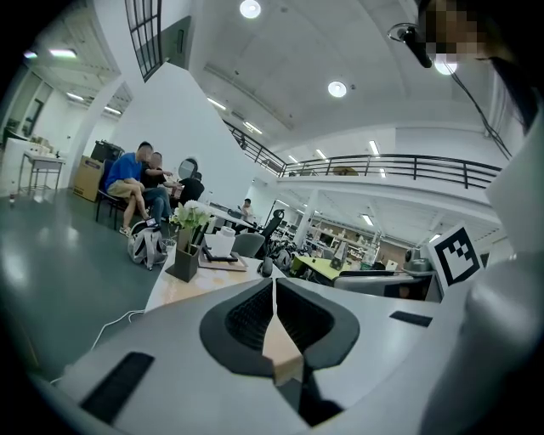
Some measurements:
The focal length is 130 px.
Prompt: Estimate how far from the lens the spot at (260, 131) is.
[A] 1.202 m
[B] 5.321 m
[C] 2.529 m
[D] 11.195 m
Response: B

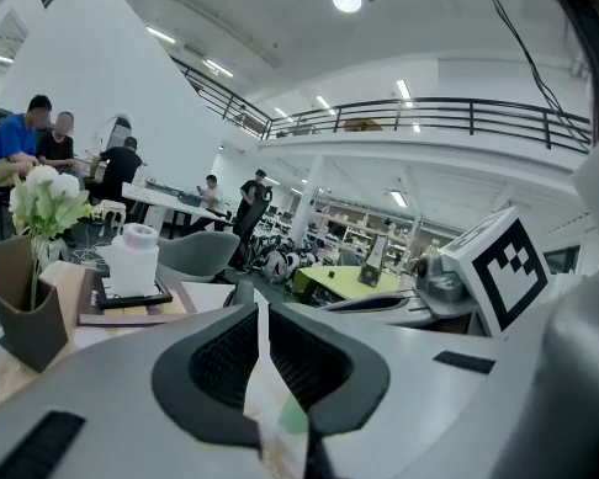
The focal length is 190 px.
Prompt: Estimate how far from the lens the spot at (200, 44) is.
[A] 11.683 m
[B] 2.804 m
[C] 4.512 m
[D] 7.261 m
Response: B

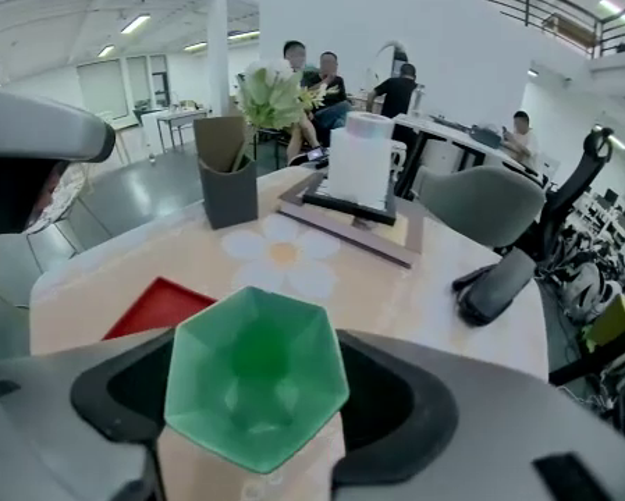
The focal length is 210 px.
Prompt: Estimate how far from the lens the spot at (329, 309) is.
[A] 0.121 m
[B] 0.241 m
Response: B

